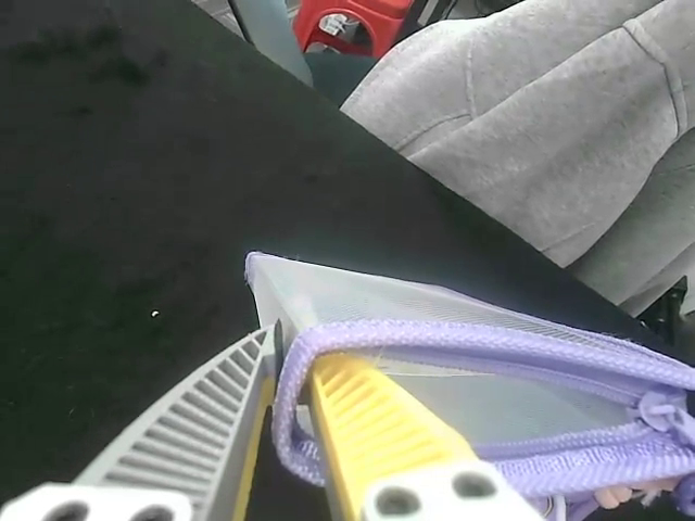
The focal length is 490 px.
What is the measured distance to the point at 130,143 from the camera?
33.7 centimetres

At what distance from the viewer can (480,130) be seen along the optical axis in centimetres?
39.0

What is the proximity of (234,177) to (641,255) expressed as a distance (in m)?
0.463

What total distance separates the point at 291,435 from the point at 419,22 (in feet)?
4.358

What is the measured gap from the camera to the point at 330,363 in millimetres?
118

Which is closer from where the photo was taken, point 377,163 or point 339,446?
point 339,446

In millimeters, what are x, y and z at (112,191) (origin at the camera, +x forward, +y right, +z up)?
(312, -141, 39)

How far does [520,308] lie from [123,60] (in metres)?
0.360

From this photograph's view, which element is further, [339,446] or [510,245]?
[510,245]

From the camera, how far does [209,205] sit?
33.0 cm

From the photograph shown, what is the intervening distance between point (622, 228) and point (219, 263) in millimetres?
450

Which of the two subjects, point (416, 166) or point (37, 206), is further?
point (416, 166)

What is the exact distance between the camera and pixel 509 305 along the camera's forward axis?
1.228ft

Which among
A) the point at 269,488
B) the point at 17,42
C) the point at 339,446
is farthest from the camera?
the point at 17,42

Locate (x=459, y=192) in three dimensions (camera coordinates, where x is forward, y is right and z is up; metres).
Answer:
(0.428, 0.109, 0.053)

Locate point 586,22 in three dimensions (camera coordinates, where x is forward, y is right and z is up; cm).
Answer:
(32.5, 16.7, 15.3)

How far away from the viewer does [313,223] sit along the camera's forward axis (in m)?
0.353

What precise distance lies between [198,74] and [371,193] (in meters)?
0.171

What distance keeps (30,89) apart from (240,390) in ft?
1.072

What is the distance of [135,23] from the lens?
16.04 inches

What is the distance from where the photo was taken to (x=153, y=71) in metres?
0.383

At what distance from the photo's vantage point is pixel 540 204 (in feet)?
1.421

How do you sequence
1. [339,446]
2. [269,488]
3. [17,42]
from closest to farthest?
1. [339,446]
2. [269,488]
3. [17,42]
